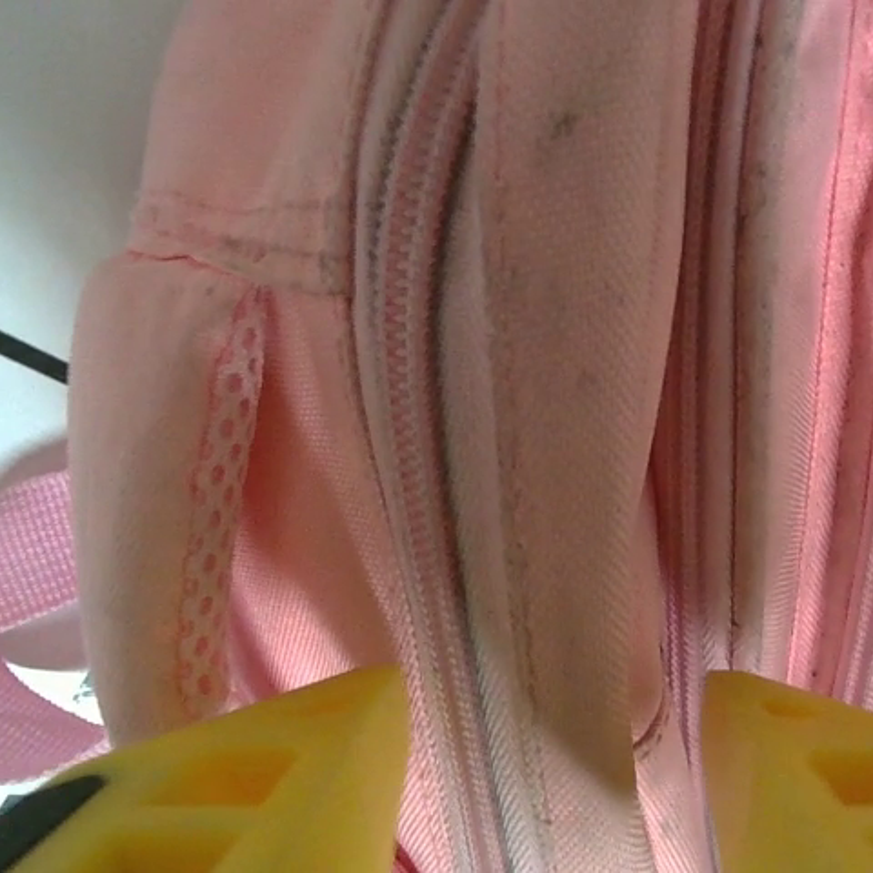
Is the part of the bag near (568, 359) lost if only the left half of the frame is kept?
yes
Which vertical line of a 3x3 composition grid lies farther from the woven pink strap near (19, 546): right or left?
right
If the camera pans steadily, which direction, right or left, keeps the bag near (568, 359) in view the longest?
right
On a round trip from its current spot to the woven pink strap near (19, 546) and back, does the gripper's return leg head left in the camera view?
no
